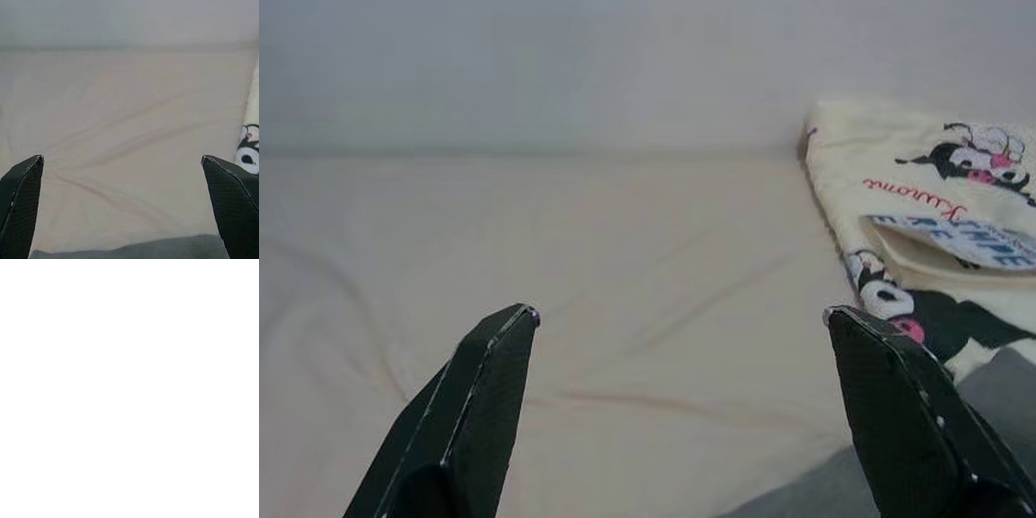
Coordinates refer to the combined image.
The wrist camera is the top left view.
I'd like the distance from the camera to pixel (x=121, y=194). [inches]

20.5 in.

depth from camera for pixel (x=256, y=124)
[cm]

54.5 cm.

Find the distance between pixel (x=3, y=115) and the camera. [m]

0.767 m.

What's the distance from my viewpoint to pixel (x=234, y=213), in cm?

9.0 cm.

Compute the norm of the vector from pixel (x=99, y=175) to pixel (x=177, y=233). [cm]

19.2 cm.

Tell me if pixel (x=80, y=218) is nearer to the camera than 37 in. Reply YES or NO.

YES.

